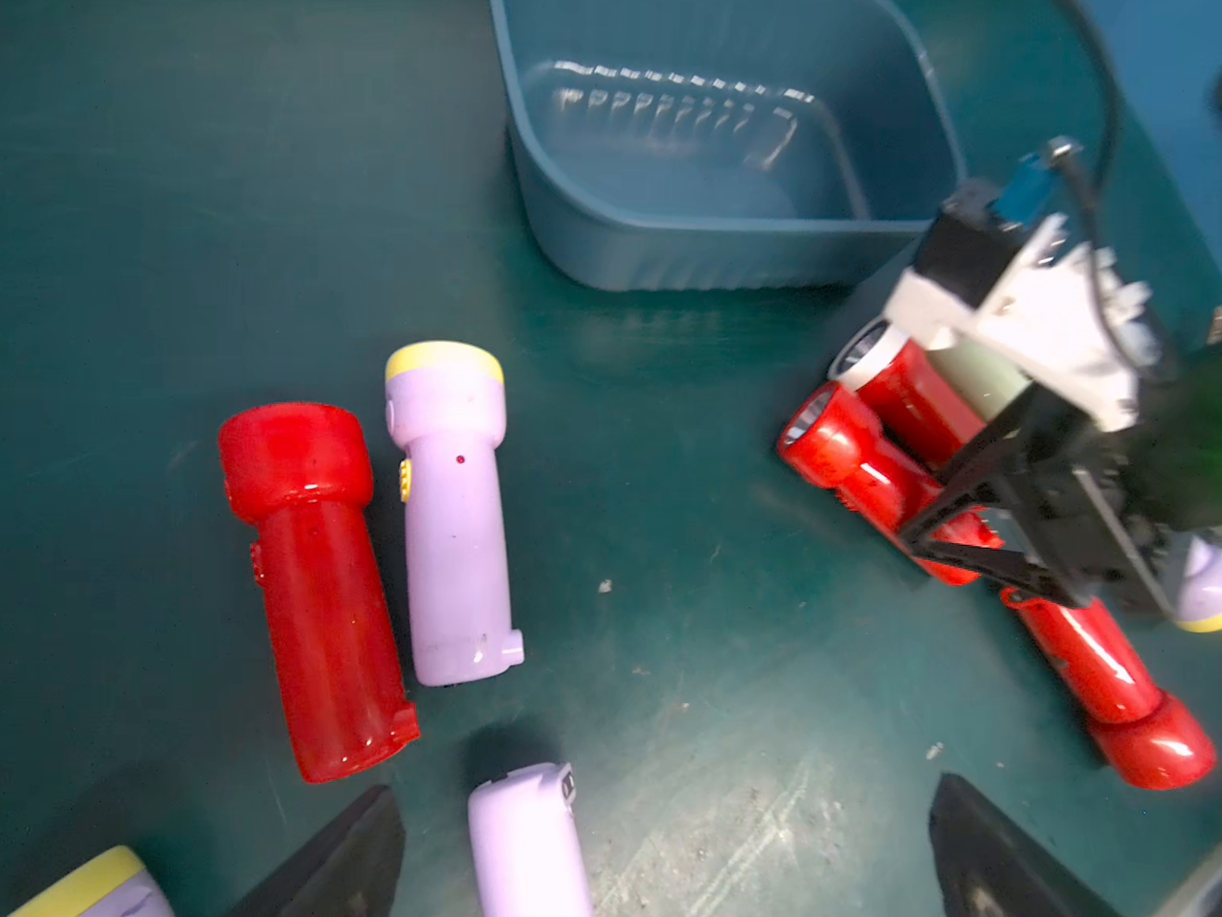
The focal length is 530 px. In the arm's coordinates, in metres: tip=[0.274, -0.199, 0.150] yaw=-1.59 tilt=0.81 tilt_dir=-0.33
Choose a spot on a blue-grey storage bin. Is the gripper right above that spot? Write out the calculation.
Blue-grey storage bin: pixel (732, 139)
Going straight down, the gripper lands at: (563, 697)
Error right in the image ≈ 0.085 m
Error up in the image ≈ 0.297 m
Image right, in the arm's axes = (cos(yaw), sin(yaw)) = (cos(-1.59), sin(-1.59)) = (-0.019, -1.000)
Image up, in the arm's axes = (-sin(yaw), cos(yaw)) = (1.000, -0.019)
Move = error right * image right + error up * image up = 0.085 * (-0.019, -1.000) + 0.297 * (1.000, -0.019) = (0.295, -0.091) m
Goal = tip + move = (0.274, -0.199) + (0.295, -0.091) = (0.569, -0.290) m
Distance to move = sqrt(0.295^2 + (-0.091)^2) = 0.309 m
Lined up (within 0.02 m)? 0.309 >= 0.02, so no
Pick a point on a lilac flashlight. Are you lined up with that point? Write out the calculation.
Lilac flashlight: pixel (443, 376)
Going straight down, the gripper lands at: (563, 697)
Error right in the image ≈ -0.056 m
Error up in the image ≈ 0.108 m
Image right, in the arm's axes = (cos(yaw), sin(yaw)) = (cos(-1.59), sin(-1.59)) = (-0.019, -1.000)
Image up, in the arm's axes = (-sin(yaw), cos(yaw)) = (1.000, -0.019)
Move = error right * image right + error up * image up = -0.056 * (-0.019, -1.000) + 0.108 * (1.000, -0.019) = (0.109, 0.054) m
Goal = tip + move = (0.274, -0.199) + (0.109, 0.054) = (0.383, -0.145) m
Distance to move = sqrt(0.109^2 + 0.054^2) = 0.122 m
Lined up (within 0.02 m)? 0.122 >= 0.02, so no
